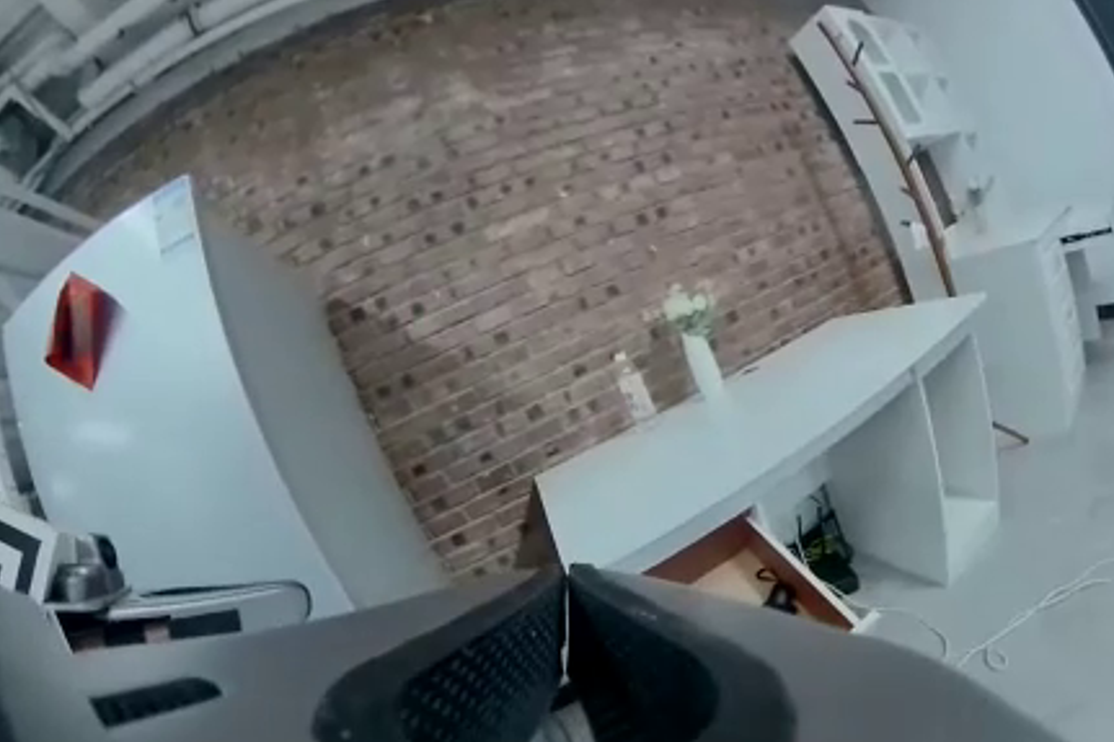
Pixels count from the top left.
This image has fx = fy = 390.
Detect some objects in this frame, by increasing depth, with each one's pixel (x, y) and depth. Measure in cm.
- white desk: [890, 404]; 80.6 cm
- white flower vase: [699, 352]; 103.6 cm

